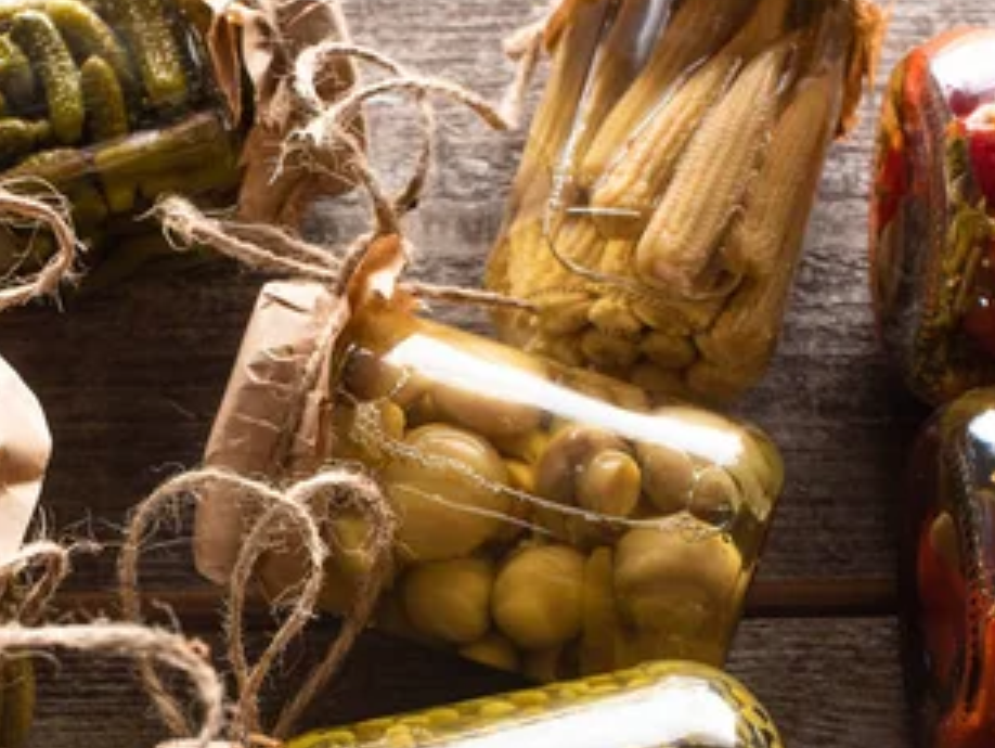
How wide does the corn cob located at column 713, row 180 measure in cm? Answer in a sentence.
The breadth of the corn cob located at column 713, row 180 is about 1.4 cm.

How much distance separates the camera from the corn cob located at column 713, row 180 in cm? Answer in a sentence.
The distance between the lens and the corn cob located at column 713, row 180 is 60.7 cm.

